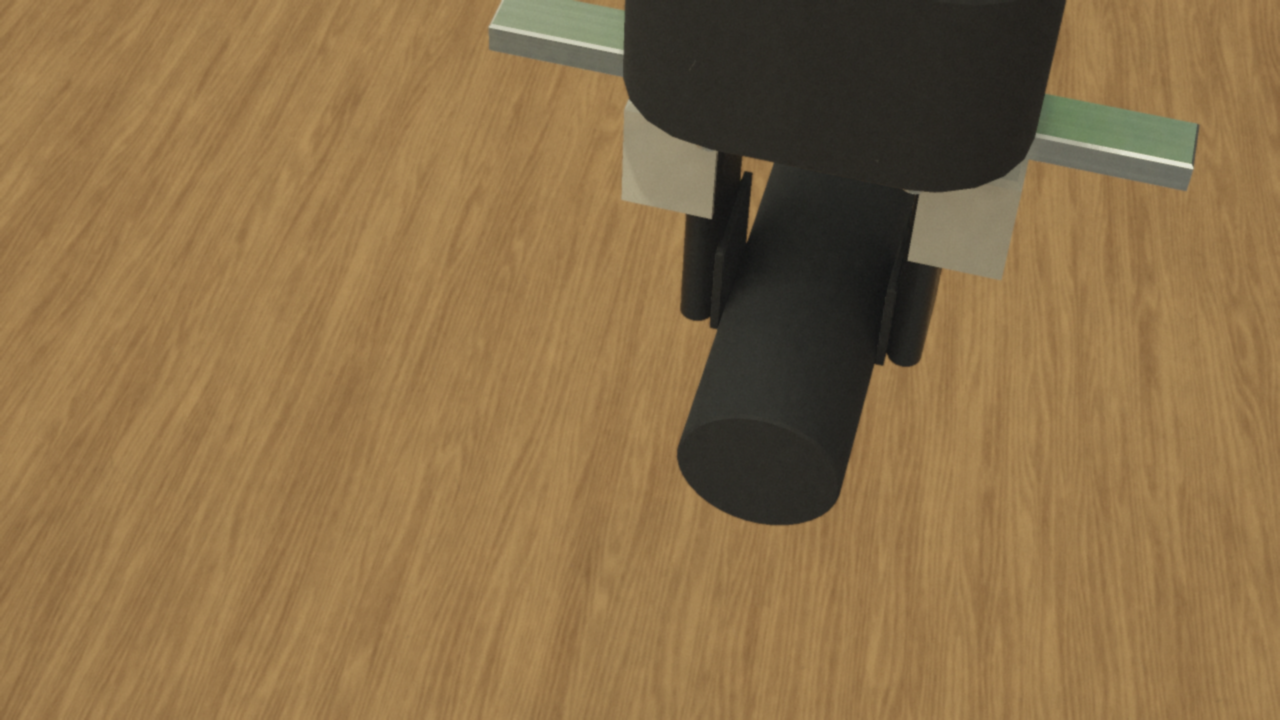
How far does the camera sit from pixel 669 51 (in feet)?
1.047

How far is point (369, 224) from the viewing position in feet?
7.959

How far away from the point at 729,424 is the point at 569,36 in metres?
0.072

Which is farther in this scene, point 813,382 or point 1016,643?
point 1016,643

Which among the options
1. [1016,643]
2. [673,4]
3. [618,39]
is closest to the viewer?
[673,4]

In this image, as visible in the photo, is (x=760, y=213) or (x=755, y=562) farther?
(x=755, y=562)

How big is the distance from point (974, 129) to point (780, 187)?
85 millimetres

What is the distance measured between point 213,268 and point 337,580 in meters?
0.564

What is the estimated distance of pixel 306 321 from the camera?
89.53 inches

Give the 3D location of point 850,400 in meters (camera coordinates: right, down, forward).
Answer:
(0.037, 0.007, 0.367)

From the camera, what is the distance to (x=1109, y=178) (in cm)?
244.8

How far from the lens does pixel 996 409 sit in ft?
6.914

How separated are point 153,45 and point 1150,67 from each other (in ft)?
4.323

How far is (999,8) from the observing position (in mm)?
298

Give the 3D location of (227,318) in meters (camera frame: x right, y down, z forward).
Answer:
(-0.454, -0.046, 2.284)

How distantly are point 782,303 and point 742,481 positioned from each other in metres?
0.033

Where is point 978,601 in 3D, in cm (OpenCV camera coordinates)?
(30.7, 21.9, 188.5)

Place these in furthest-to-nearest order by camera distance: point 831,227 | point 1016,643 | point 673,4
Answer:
point 1016,643 → point 831,227 → point 673,4

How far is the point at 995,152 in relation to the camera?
1.054 ft

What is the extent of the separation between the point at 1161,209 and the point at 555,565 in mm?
892

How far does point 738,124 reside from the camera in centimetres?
32.4

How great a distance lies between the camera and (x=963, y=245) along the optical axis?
0.353 meters

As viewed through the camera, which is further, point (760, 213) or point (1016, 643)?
point (1016, 643)
